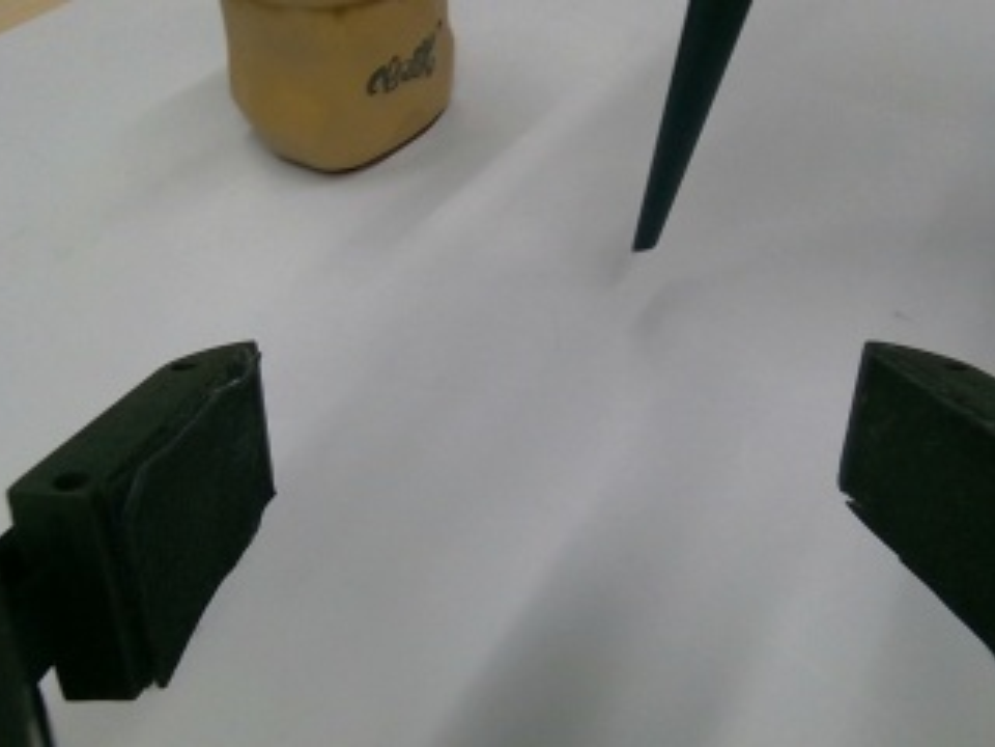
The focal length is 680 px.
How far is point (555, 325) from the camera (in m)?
0.209
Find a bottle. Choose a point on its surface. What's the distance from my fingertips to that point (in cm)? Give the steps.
Where the fingertips would meet: pixel (570, 385), depth ≈ 11.2 cm
Bottle: pixel (343, 63), depth ≈ 21.4 cm
Ahead = object depth - fingertip depth = 21.4 - 11.2 = 10.2 cm
Right of the fingertips ≈ -6.3 cm
Down from the fingertips ≈ -10.1 cm
Distance = √(ahead² + right² + down²) = √(10.2² + (-6.3)² + (-10.1)²) = 15.7 cm
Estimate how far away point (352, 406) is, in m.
0.190
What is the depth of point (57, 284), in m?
0.213
